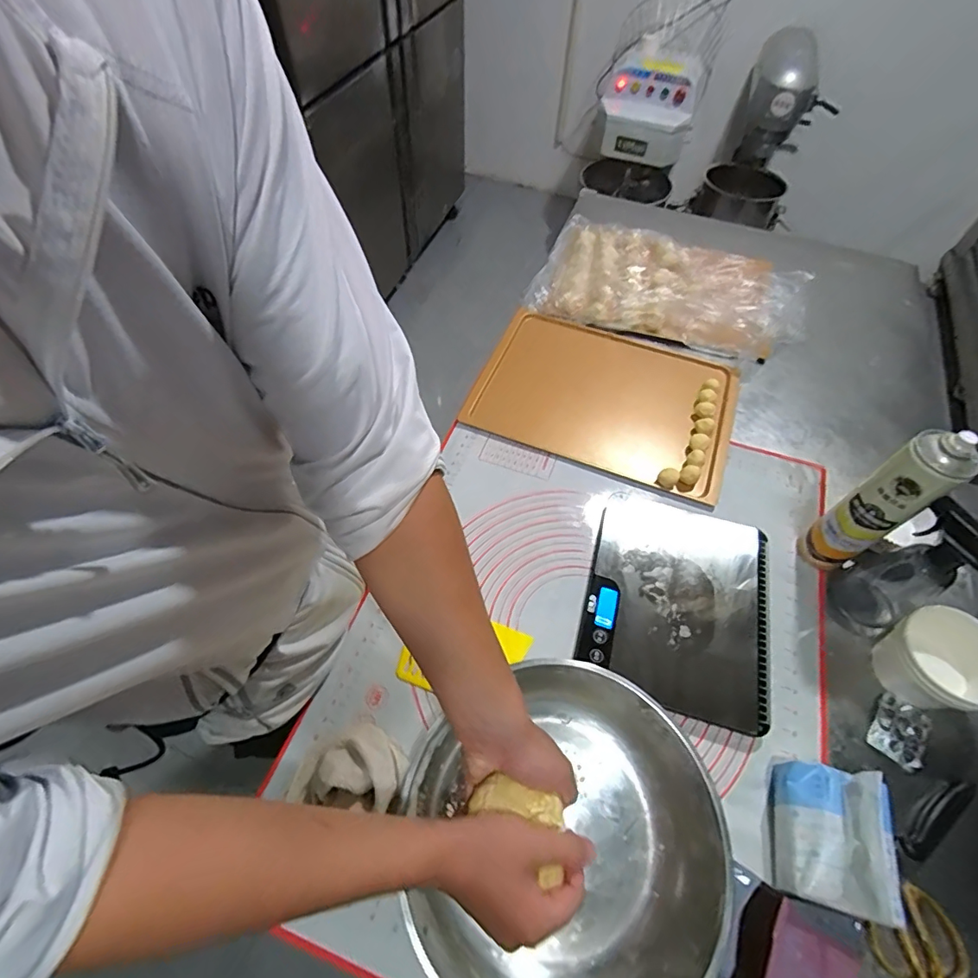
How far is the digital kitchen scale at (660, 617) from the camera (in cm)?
67.8
